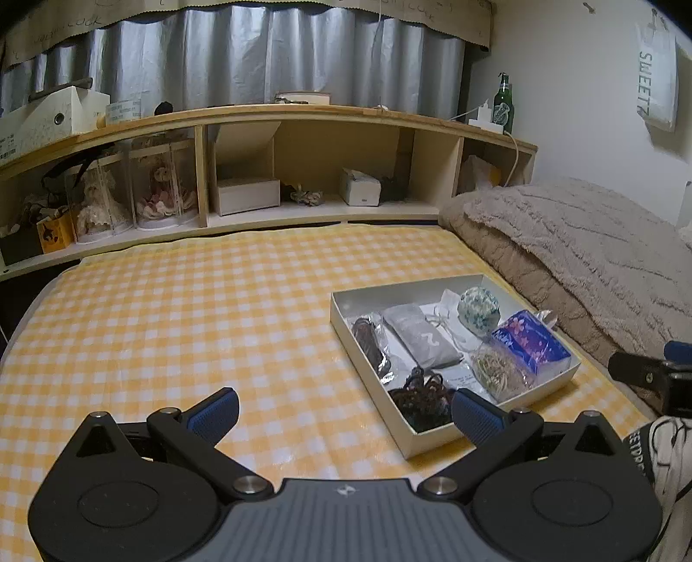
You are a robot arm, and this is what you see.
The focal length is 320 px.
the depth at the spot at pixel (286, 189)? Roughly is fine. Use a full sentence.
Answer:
The range from the camera to the spot at pixel (286, 189) is 88 cm.
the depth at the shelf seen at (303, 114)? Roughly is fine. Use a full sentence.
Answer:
The range from the camera to the shelf seen at (303, 114) is 62 cm.
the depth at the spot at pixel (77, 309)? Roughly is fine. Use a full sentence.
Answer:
The range from the camera to the spot at pixel (77, 309) is 44 cm.
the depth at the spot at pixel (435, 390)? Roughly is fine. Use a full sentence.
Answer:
The range from the camera to the spot at pixel (435, 390) is 33 cm.
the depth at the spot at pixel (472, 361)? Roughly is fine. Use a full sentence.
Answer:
The range from the camera to the spot at pixel (472, 361) is 44 cm.
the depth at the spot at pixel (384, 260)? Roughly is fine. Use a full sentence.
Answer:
The range from the camera to the spot at pixel (384, 260) is 67 cm.
